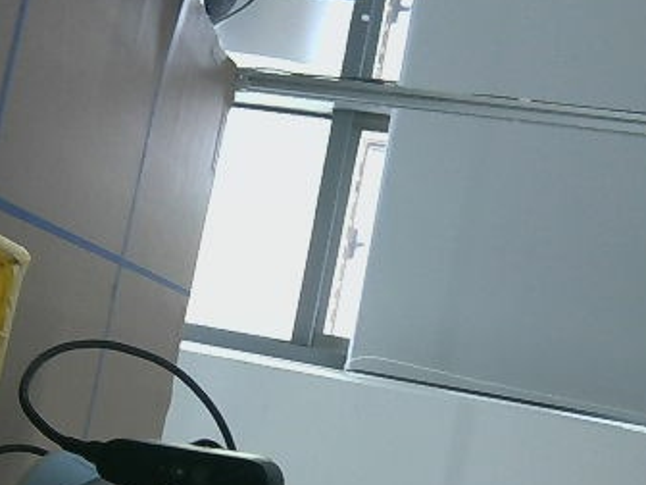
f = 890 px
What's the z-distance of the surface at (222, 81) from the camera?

The depth is 146.3 centimeters.

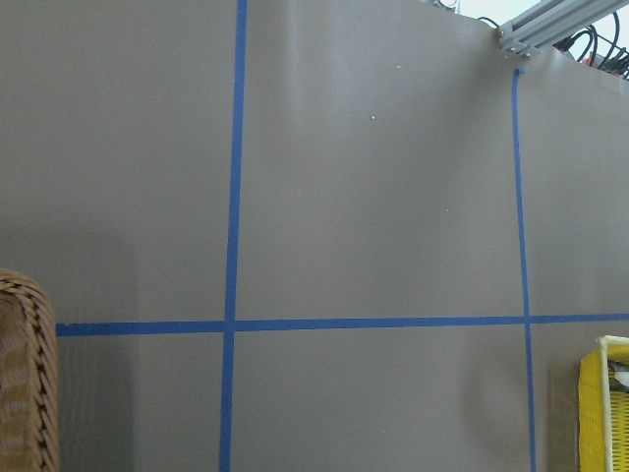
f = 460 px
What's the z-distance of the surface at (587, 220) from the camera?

The depth is 67.3 centimeters.

